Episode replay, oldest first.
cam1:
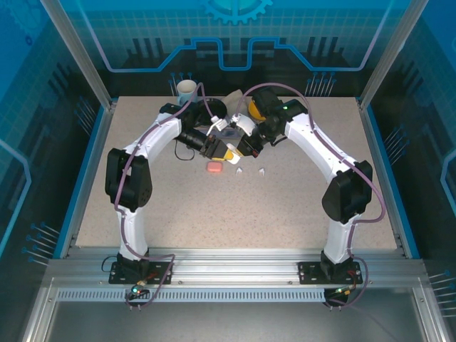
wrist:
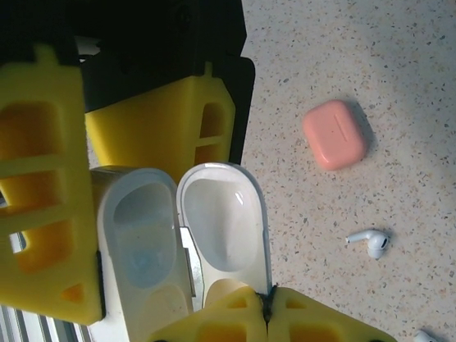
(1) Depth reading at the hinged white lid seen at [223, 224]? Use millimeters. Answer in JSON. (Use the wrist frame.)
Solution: {"estimate_mm": 82}
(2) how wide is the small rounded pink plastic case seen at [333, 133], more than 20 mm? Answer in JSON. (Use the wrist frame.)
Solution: {"estimate": true}
